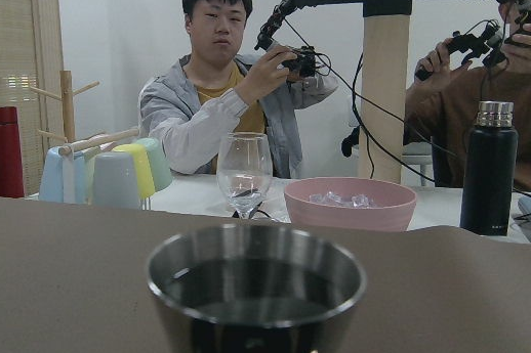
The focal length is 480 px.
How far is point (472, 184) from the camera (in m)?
0.78
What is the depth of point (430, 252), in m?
0.47
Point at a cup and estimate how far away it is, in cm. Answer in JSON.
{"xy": [256, 301], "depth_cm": 24.0}
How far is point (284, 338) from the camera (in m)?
0.17
